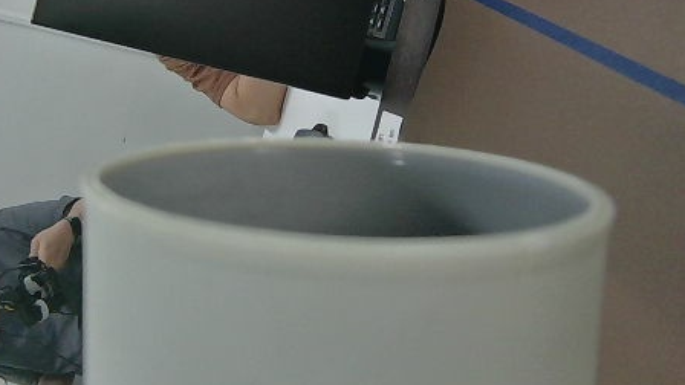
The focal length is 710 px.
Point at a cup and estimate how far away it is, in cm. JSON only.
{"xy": [312, 303], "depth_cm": 9.4}
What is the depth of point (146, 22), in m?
0.637
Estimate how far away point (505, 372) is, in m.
0.104
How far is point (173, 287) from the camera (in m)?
0.101
